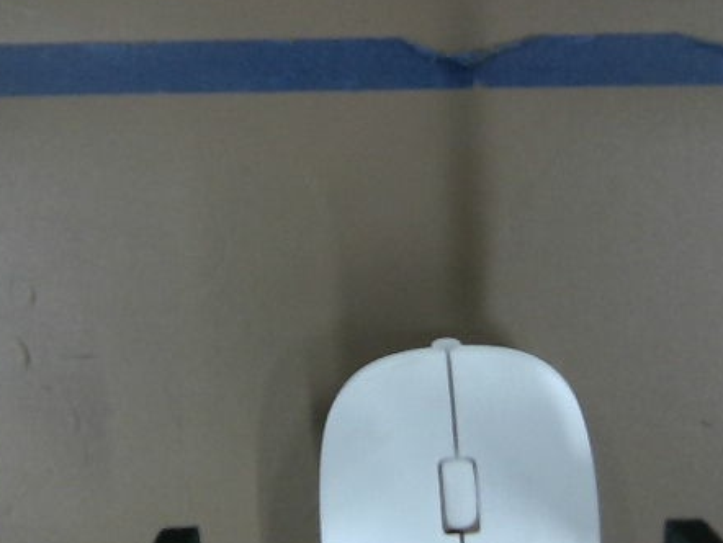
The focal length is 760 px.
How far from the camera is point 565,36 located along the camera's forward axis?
0.15 metres

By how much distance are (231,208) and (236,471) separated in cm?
6.2

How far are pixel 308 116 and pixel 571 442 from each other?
8.4 cm

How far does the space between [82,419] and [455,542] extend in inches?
3.44

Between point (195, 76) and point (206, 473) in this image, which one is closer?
point (195, 76)

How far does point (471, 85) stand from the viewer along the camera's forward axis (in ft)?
0.49

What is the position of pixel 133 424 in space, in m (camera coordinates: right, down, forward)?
(-0.052, 0.035, 0.174)

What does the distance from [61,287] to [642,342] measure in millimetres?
127

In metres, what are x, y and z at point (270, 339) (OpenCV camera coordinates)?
(-0.020, 0.015, 0.167)

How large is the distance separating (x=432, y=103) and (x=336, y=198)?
0.03m

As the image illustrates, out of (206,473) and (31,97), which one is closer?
(31,97)

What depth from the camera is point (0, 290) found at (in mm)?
165

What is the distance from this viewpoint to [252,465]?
0.18 metres

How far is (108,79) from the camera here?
15.1cm

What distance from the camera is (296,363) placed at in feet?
0.56

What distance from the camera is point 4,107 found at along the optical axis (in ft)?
0.50

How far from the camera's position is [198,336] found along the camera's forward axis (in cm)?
16.7

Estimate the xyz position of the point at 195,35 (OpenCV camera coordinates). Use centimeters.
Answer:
(-3.2, -4.6, 14.9)

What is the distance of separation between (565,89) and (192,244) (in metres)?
0.08

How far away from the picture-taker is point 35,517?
0.18 m

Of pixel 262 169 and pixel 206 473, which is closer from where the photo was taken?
pixel 262 169
